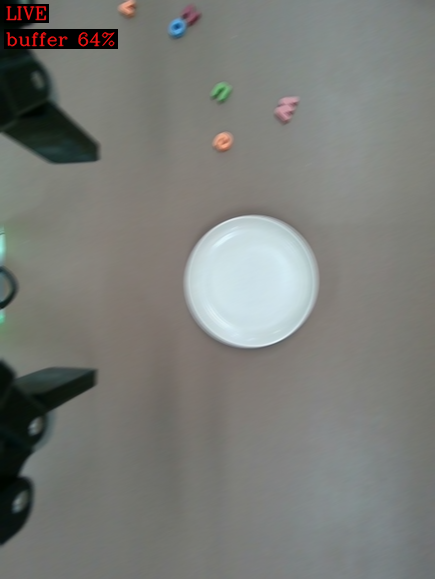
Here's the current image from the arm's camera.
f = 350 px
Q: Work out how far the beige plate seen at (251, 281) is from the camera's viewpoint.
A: 54.7 centimeters
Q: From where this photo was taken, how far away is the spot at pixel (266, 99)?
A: 54.1 centimeters
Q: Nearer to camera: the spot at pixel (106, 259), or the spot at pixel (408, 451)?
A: the spot at pixel (408, 451)
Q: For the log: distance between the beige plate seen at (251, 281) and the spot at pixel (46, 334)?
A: 38.9 centimeters
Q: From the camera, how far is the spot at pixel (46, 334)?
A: 63.9 centimeters
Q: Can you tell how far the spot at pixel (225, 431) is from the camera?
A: 56.4 centimeters
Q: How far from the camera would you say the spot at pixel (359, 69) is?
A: 50.9 centimeters
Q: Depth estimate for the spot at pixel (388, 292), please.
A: 50.5 centimeters
